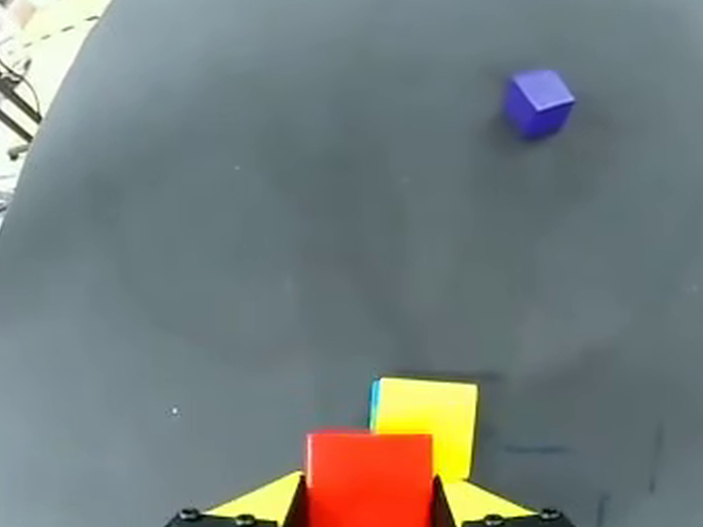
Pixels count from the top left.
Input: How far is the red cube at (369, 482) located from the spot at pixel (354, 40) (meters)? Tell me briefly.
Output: My estimate is 0.298m.
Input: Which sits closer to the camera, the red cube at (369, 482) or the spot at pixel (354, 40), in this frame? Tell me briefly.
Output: The closer one is the red cube at (369, 482).
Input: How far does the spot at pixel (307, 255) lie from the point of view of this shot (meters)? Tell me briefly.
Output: Somewhere near 0.244m.
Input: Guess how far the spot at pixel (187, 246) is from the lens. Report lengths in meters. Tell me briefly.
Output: Estimated at 0.256m.
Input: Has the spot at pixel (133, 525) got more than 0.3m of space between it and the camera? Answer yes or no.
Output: no
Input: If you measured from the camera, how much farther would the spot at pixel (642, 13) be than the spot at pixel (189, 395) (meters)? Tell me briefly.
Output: About 0.061m.
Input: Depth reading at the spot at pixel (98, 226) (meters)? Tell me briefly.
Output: It's roughly 0.273m from the lens.
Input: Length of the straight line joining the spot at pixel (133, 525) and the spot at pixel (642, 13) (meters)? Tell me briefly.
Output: Roughly 0.561m.
